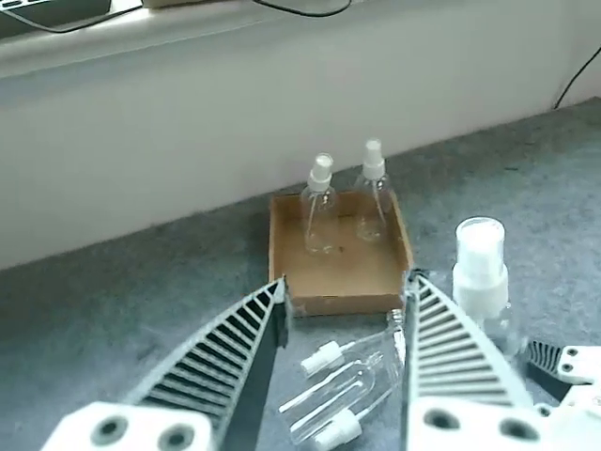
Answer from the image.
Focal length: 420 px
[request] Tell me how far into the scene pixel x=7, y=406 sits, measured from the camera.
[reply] Roughly 16.2 in from the viewpoint.
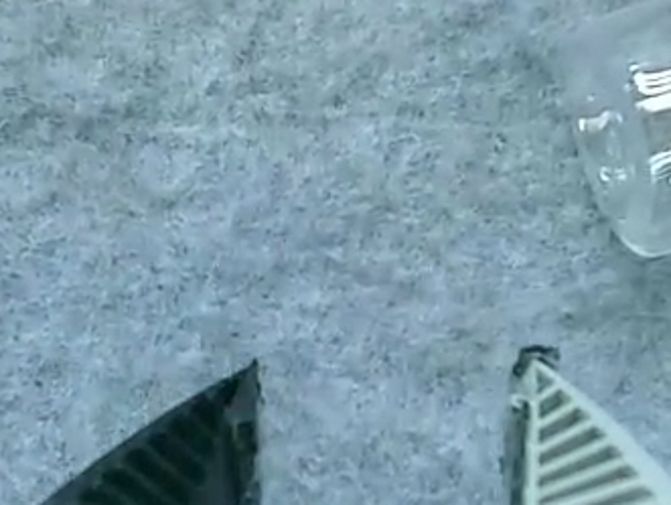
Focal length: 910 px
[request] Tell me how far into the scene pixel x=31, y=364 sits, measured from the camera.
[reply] Roughly 7.3 in from the viewpoint.
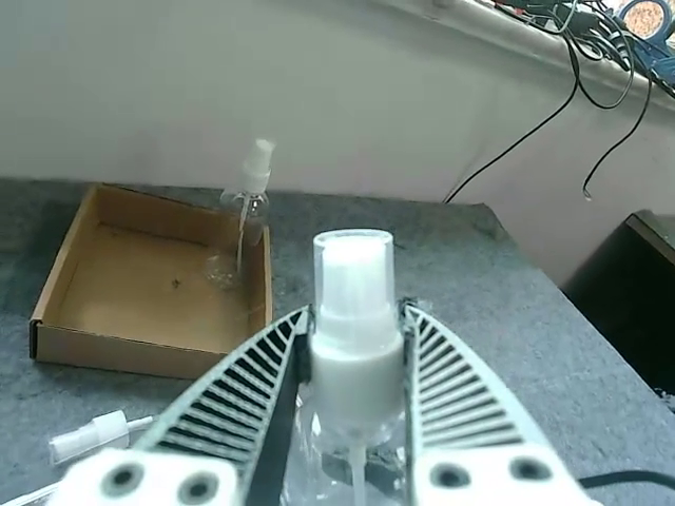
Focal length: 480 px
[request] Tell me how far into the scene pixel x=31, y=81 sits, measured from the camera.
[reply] Roughly 14.9 in from the viewpoint.
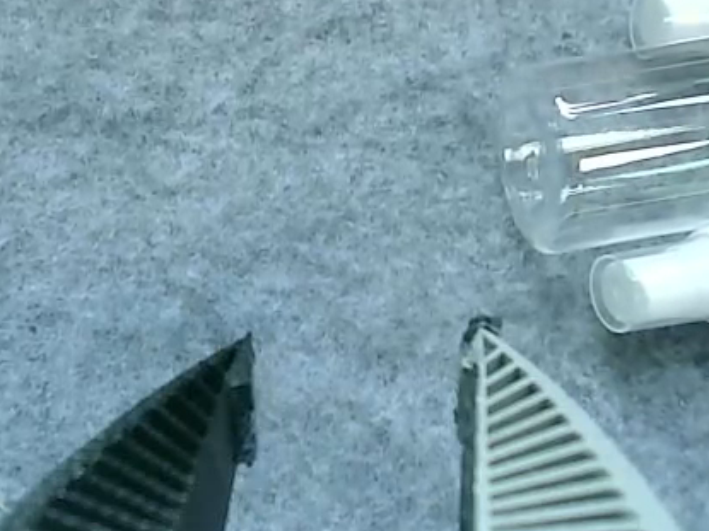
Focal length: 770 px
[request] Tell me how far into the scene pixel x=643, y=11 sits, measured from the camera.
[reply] Roughly 7.9 in from the viewpoint.
